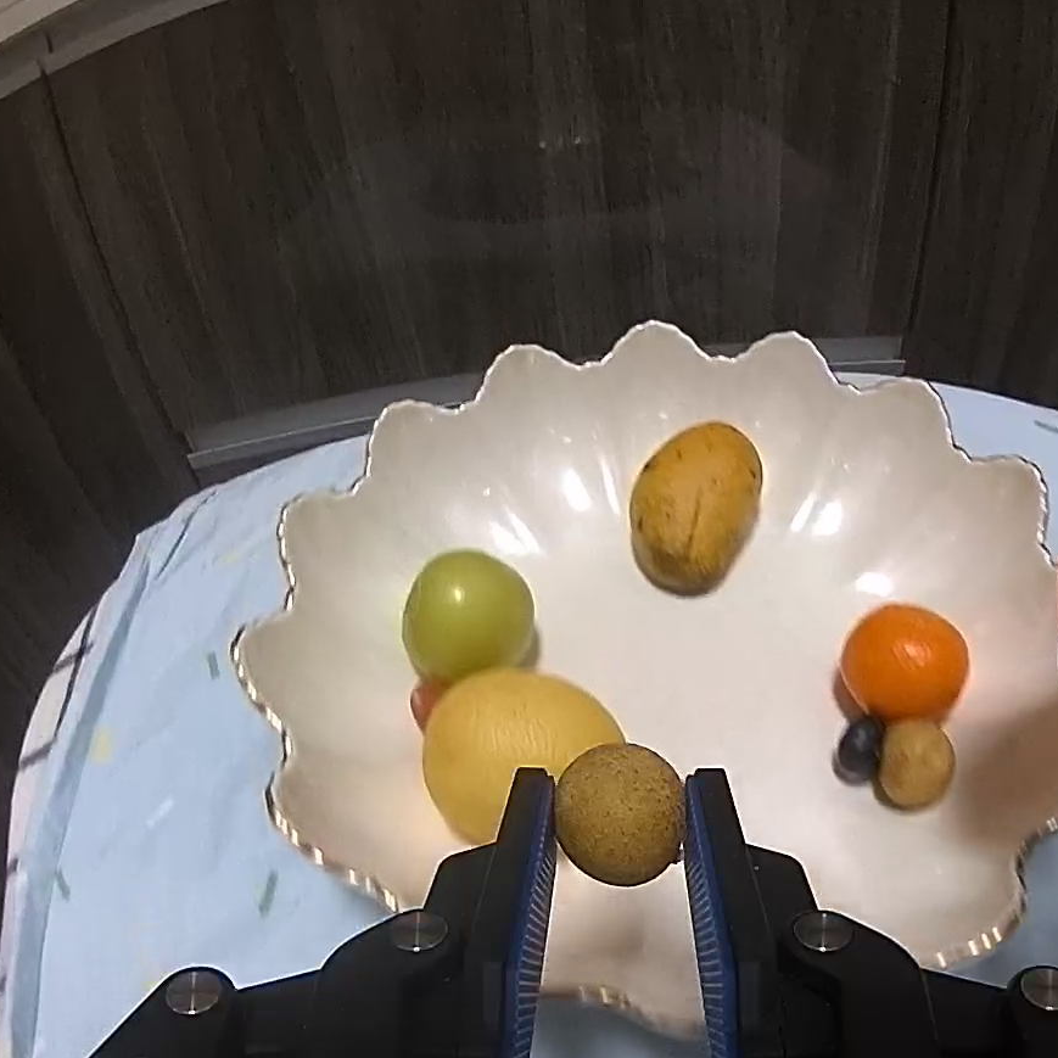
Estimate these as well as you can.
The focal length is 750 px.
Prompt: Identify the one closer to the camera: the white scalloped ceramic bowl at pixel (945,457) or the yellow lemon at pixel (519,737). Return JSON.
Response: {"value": "yellow lemon"}

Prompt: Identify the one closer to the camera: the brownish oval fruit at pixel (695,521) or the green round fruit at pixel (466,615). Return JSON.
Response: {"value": "green round fruit"}

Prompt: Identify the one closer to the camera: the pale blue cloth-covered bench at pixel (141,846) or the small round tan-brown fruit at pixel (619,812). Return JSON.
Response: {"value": "small round tan-brown fruit"}

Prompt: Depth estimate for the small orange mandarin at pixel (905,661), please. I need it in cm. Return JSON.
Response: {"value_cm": 23}

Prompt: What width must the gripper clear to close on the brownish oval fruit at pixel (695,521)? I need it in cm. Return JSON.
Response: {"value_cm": 5}

